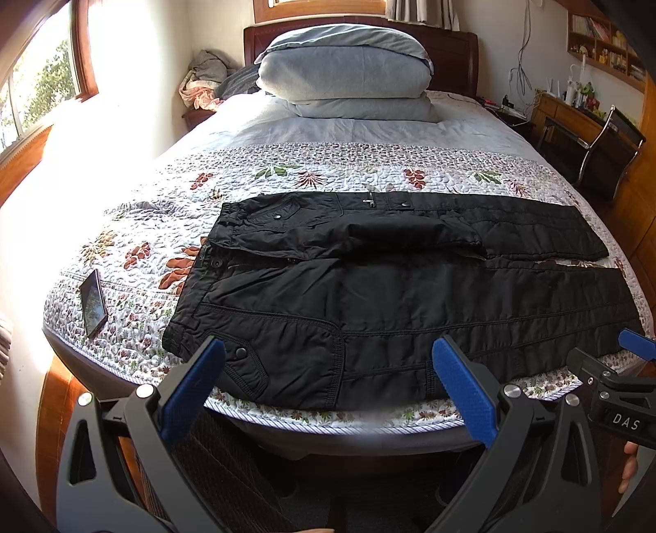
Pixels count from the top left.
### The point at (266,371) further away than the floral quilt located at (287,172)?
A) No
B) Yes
A) No

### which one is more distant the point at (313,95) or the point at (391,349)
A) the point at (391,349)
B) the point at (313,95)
B) the point at (313,95)

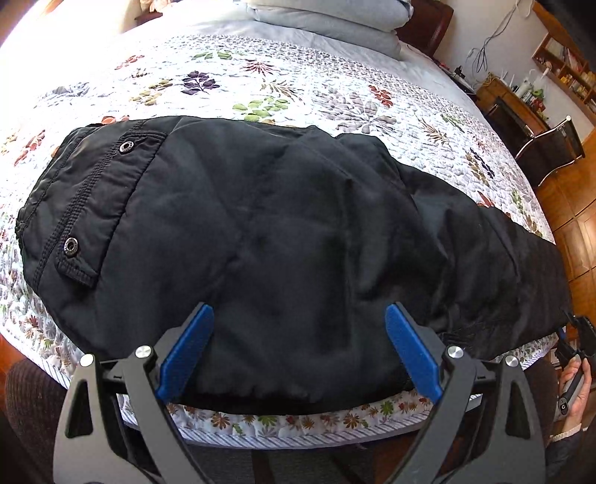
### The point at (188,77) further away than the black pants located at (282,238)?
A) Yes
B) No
A) Yes

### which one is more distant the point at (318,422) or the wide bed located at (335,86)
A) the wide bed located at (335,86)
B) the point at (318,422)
A) the wide bed located at (335,86)

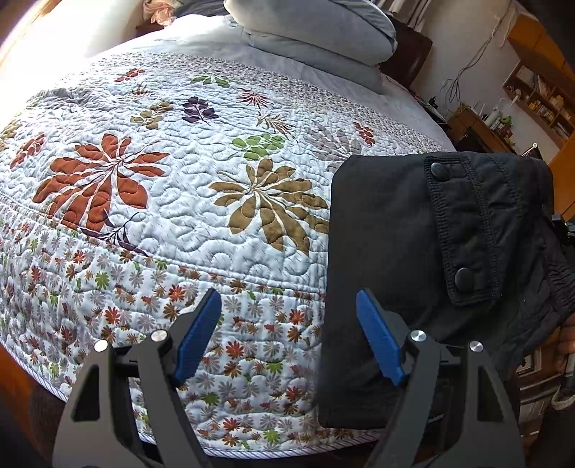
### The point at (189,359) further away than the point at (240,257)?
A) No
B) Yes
A) No

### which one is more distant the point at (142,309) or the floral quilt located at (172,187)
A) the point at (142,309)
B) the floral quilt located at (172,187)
B) the floral quilt located at (172,187)

